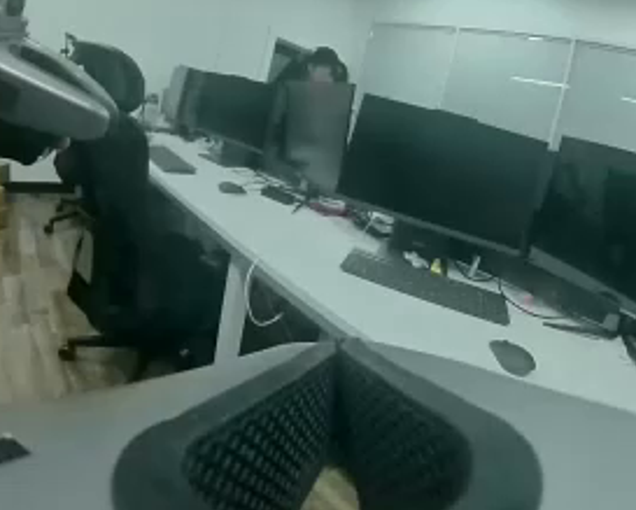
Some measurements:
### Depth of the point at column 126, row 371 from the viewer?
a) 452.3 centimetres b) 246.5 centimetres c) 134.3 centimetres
c)

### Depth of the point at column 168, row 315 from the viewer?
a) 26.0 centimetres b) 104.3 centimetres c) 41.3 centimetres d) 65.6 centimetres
b)

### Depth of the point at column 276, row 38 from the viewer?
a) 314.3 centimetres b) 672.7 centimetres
a)

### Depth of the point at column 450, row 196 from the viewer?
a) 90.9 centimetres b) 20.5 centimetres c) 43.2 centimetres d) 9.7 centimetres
a)

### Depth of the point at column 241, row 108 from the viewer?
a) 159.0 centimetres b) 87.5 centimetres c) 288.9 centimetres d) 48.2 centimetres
a)

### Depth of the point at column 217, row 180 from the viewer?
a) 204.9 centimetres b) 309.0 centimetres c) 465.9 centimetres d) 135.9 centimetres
d)

